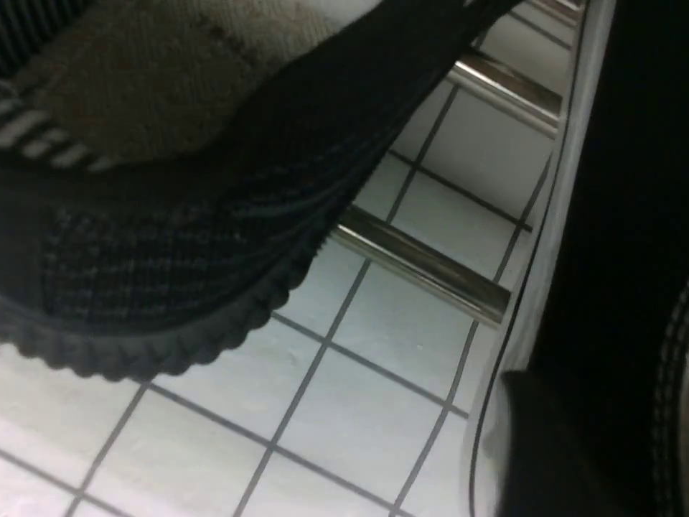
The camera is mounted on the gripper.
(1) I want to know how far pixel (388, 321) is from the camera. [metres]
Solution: I'd say 0.242 metres.
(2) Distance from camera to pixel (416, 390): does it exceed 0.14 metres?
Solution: Yes.
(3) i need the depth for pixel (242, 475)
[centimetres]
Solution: It's 22.1 centimetres away.
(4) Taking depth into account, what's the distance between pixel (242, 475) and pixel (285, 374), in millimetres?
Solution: Close to 37 millimetres.
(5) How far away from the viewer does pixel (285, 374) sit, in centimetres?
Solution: Estimated at 23.1 centimetres.
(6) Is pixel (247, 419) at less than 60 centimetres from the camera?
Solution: Yes.
